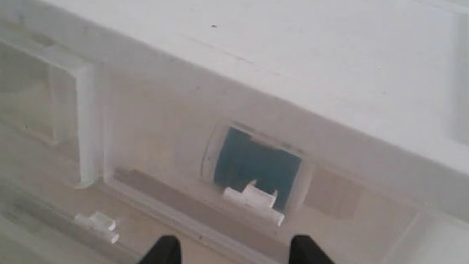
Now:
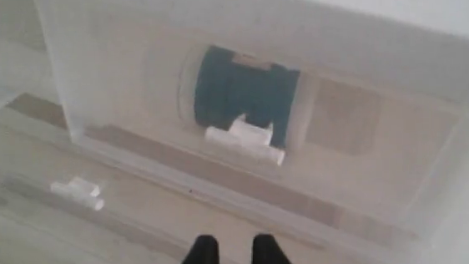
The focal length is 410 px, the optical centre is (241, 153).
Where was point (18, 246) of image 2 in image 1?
[25, 259]
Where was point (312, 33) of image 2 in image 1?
[319, 137]
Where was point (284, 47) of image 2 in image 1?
[297, 142]
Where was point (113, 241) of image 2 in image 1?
[111, 263]
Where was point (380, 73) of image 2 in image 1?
[364, 172]
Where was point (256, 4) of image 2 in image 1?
[281, 111]
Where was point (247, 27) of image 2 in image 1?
[272, 125]
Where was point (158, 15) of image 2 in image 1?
[204, 104]
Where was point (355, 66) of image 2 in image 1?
[347, 164]
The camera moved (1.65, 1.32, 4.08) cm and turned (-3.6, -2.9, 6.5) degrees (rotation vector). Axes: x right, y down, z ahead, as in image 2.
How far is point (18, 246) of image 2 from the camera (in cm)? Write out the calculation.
Match in image 1: (25, 259)
Lens distortion: small
Without the rotation = (25, 259) rotated by (3.6, 2.9, -6.5) degrees = (65, 251)
Disparity in x = 65 - 18 = 47 px
Pixels from centre = 65 - 241 = -176 px
Depth = (focal length × move right - pixels from centre × move ahead) / disparity = (410 × 1.65 - (-176) × 4.08) / 47 = (676.5 - (-718.08)) / 47 = 1394.58 / 47 = 29.7 cm
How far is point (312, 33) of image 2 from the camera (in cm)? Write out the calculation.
Match in image 1: (319, 137)
Lens distortion: small
Without the rotation = (319, 137) rotated by (3.6, 2.9, -6.5) degrees = (337, 101)
Disparity in y = 101 - 33 = 68 px
Pixels from centre = 101 - 153 = -52 px
Depth = (focal length × move down - pixels from centre × move ahead) / disparity = (410 × 1.32 - (-52) × 4.08) / 68 = (541.2 - (-212.16)) / 68 = 753.36 / 68 = 11.1 cm
